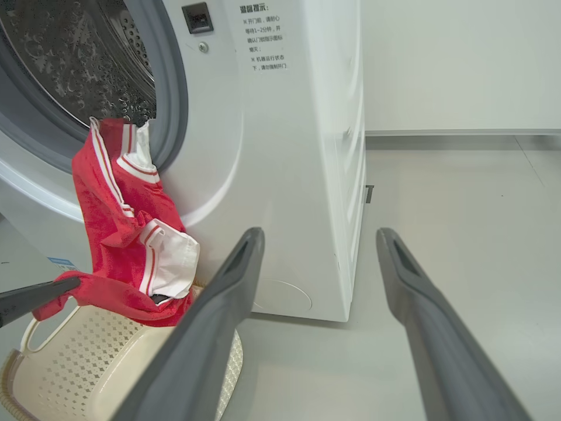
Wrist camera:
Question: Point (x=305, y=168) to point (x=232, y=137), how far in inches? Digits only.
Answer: 2.7

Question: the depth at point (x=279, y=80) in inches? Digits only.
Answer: 8.2

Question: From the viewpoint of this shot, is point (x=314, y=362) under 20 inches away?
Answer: yes

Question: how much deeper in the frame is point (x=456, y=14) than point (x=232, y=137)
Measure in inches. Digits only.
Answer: 12.2

